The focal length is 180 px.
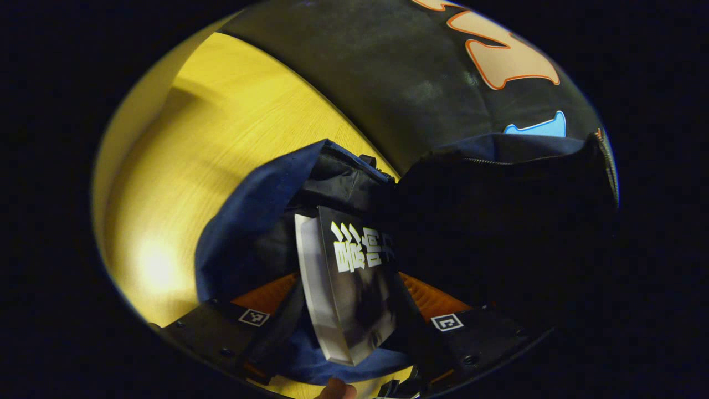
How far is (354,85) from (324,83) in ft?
0.208

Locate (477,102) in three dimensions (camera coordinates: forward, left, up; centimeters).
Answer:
(23.0, -24.1, 22.6)

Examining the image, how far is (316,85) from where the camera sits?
0.285 m

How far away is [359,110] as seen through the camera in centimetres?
32.7

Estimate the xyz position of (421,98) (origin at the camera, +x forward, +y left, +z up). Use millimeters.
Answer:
(269, -128, 230)

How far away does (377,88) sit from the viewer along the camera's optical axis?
0.270 metres

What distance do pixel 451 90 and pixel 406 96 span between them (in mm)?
92

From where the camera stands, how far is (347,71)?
24.2 cm

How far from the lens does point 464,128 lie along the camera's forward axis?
281mm

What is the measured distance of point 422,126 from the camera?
1.025ft

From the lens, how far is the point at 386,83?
257 millimetres

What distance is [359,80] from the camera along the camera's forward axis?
258mm

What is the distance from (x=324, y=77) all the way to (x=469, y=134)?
1.065ft
